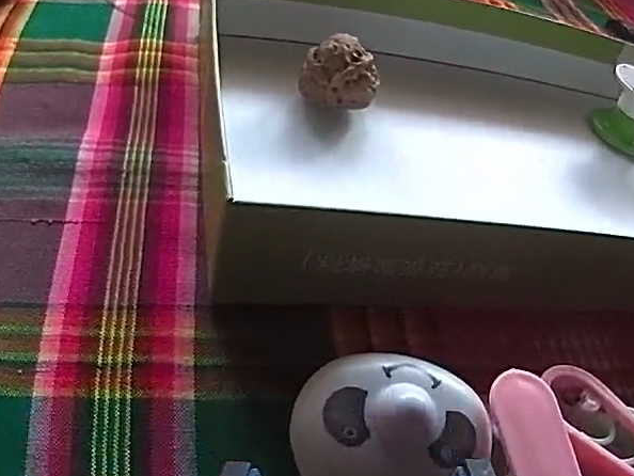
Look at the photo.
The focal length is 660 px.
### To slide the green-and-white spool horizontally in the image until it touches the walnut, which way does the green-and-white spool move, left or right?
Left.

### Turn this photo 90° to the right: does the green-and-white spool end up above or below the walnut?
Below.

